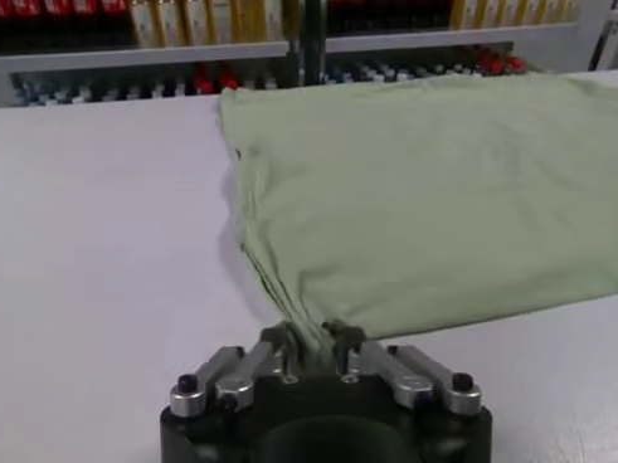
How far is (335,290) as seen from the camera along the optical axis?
0.879 ft

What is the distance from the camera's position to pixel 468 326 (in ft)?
0.827

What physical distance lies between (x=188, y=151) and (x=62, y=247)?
0.177 m

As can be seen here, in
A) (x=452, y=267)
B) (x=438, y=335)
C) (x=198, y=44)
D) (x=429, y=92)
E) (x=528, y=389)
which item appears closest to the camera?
(x=528, y=389)

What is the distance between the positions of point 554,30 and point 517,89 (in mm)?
1014

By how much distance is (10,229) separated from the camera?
1.046 ft

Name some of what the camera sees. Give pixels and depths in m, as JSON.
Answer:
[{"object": "fabric", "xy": [449, 189], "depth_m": 0.385}]

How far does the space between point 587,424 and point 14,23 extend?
4.579 ft

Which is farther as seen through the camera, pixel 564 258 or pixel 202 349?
pixel 564 258

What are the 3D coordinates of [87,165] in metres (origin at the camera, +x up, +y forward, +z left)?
(0.067, 0.411, 0.227)

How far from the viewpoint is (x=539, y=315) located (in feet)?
0.860

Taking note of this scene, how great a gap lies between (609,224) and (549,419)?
210 mm

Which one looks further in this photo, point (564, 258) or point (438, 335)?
point (564, 258)

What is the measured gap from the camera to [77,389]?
0.682ft

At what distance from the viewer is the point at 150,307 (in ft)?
0.844

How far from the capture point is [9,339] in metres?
0.232

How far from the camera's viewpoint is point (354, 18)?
126.6 cm

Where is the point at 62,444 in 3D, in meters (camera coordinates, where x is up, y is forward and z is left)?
(-0.100, 0.185, 0.115)
